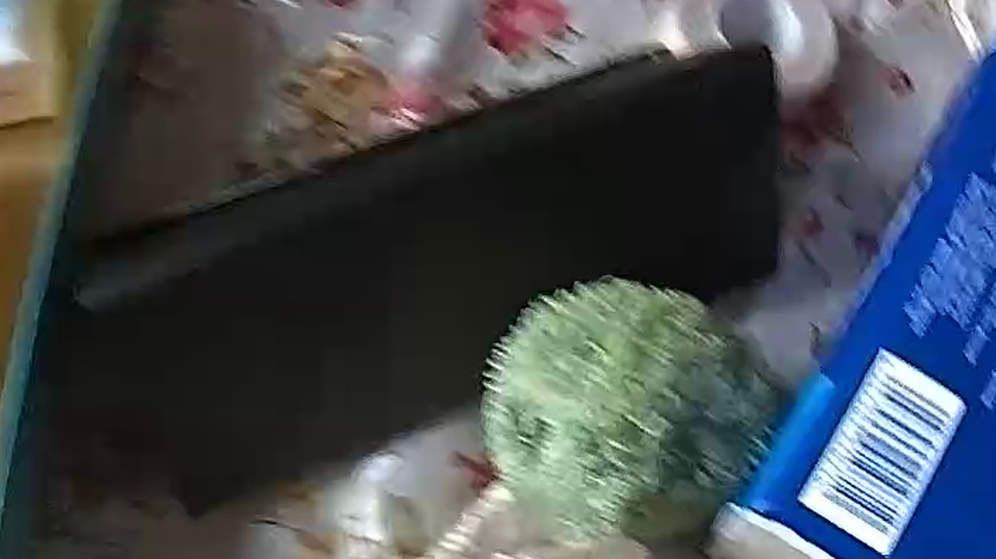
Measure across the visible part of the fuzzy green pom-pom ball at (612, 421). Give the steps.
Real size ≈ 5.6 cm
Edges: (538, 513), (707, 307)
Size in the image = √((707 − 538)² + (513 − 307)²) = 266 px
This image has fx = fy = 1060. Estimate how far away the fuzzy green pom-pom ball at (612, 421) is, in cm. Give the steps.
Depth = focal length × real size / size in the image = 1060 × 5.6 / 266 = 22.3 cm
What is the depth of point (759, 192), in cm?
25.3
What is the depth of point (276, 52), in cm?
27.6
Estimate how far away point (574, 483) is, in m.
0.22
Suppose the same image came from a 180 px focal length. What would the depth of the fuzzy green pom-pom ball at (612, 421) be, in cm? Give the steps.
Depth = focal length × real size / size in the image = 180 × 5.6 / 266 = 3.8 cm
